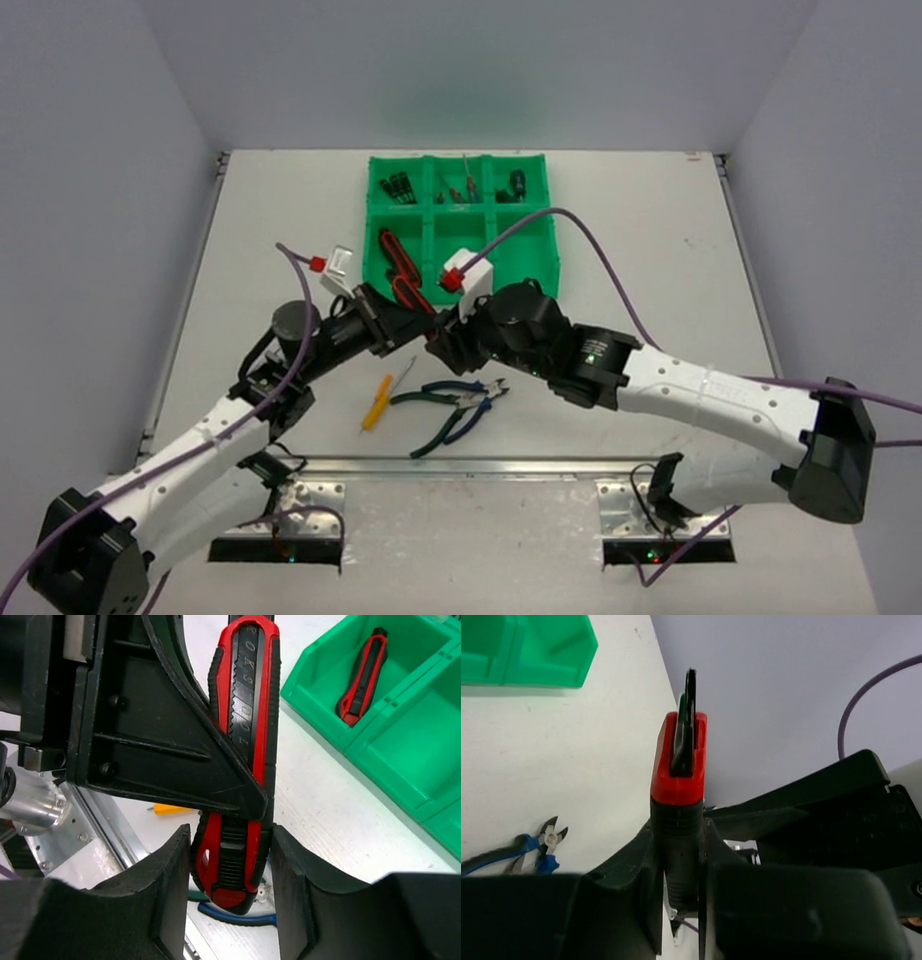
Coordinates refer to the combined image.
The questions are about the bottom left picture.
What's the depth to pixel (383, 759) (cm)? 32.6 centimetres
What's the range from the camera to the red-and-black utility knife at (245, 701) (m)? 0.126 metres
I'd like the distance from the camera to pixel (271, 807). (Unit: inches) 5.3 inches
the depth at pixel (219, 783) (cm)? 12.7 centimetres
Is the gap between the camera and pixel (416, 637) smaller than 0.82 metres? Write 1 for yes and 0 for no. 1
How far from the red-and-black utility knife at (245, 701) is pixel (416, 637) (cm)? 35.9 centimetres
